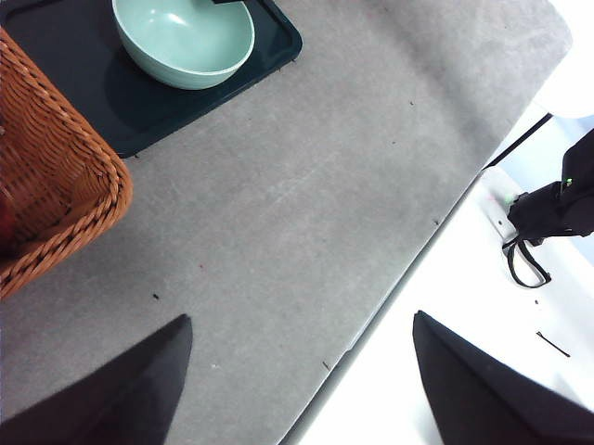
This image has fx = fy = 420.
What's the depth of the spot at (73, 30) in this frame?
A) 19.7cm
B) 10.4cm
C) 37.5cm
C
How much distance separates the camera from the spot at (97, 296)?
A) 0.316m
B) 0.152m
A
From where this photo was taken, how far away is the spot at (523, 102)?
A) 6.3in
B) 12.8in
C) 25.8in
C
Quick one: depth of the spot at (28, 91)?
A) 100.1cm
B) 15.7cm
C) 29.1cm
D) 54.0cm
C
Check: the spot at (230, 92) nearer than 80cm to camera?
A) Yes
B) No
A
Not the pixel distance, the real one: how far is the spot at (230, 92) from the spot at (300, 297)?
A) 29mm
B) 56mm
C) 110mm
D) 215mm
D
